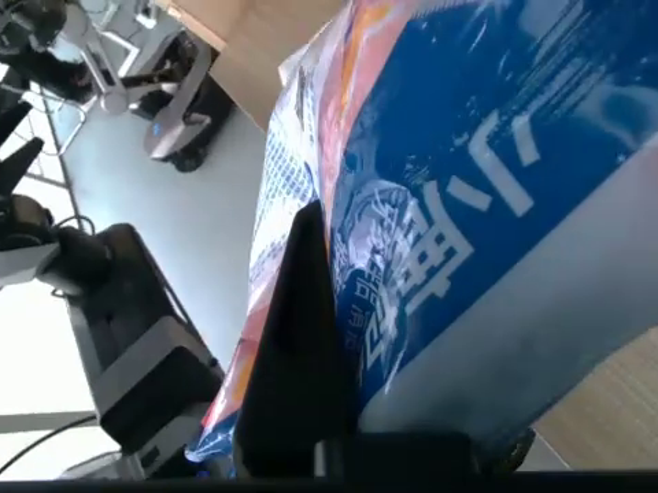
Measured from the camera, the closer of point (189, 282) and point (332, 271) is point (332, 271).
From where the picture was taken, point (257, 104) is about 0.74m away.
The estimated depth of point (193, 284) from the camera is 2.03m.
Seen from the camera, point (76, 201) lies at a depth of 3.03m.
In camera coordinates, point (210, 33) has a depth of 0.81m.
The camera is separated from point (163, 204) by 2.35m.
